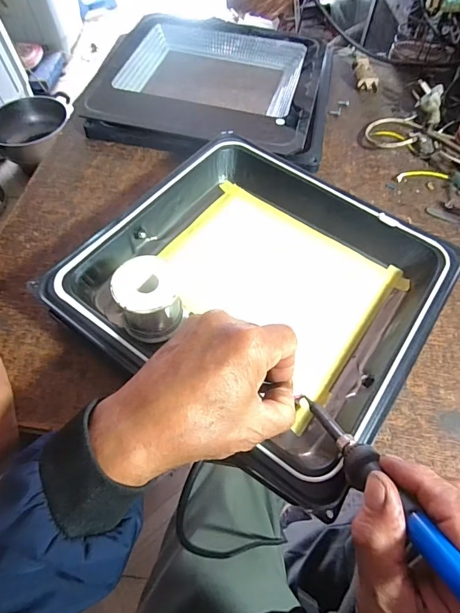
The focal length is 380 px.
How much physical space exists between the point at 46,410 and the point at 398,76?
2.020 ft

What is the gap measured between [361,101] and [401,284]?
29.8 cm

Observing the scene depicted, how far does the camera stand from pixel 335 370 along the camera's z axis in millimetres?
308

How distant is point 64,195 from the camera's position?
0.40 meters

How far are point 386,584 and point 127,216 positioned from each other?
0.31 m

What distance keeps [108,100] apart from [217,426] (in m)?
0.41

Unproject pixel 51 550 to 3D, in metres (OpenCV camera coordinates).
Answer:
(-0.088, 0.121, 0.186)

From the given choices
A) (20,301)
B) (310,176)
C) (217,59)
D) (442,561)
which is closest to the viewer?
(442,561)

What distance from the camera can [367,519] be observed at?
0.18 m

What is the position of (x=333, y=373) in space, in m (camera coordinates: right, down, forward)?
(0.085, 0.054, 0.307)

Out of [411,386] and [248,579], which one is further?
[248,579]

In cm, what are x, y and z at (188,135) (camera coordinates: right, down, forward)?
(-4.7, -19.4, 42.4)

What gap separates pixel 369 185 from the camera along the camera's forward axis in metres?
0.42

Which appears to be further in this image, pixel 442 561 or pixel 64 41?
pixel 64 41

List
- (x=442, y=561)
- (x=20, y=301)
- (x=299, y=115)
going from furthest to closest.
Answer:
(x=299, y=115) > (x=20, y=301) > (x=442, y=561)

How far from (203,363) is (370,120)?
43.0cm

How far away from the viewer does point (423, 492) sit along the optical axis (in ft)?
0.60

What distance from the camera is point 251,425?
226 millimetres

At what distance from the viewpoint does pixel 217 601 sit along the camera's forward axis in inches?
17.64

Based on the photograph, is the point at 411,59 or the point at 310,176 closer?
the point at 310,176

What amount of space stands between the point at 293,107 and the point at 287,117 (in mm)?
21

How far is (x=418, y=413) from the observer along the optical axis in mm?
296

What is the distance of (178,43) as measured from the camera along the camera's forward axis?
1.775 ft
